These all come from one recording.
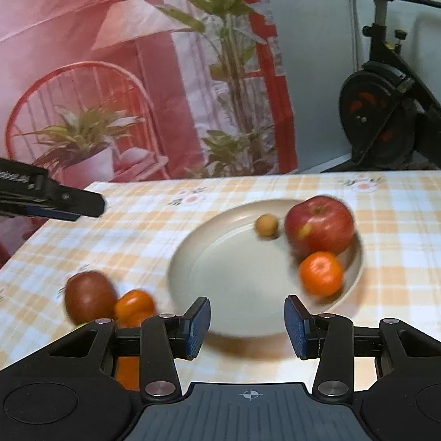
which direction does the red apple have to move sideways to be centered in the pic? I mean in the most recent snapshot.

Left

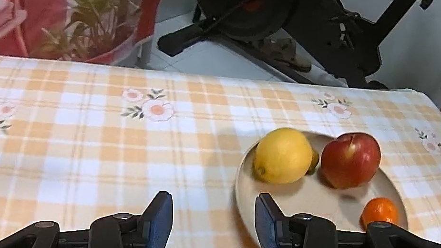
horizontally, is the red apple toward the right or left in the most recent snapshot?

Right

